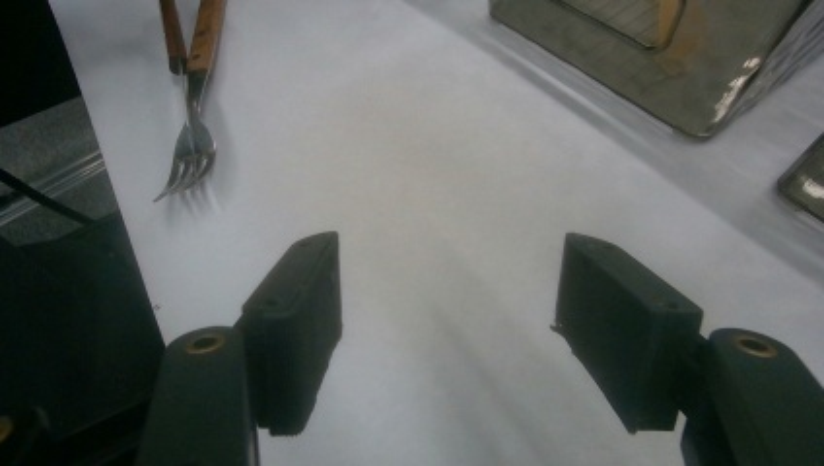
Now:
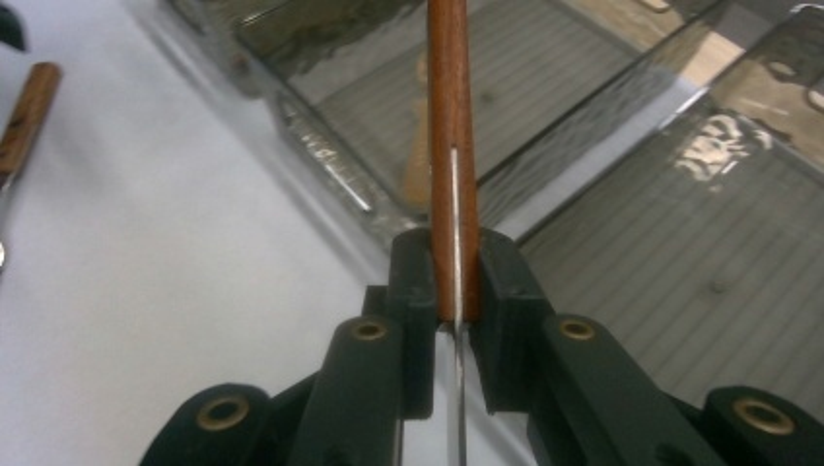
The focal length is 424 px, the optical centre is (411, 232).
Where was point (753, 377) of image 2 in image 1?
out of view
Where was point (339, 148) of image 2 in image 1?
out of view
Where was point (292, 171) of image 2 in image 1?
[514, 50]
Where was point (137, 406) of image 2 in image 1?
[389, 267]
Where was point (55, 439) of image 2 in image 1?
hidden
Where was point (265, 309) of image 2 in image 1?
[516, 174]
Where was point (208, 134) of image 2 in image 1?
[414, 26]
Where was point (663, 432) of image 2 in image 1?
on the gripper
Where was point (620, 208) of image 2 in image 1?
out of view
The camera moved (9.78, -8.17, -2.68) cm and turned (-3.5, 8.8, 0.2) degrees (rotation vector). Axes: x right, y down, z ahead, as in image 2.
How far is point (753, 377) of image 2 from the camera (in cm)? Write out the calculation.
In image 1: out of view, so can't triangulate
Estimated depth ≈ 21.4 cm
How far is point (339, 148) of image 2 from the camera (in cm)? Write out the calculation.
In image 1: out of view, so can't triangulate
Estimated depth ≈ 18.9 cm
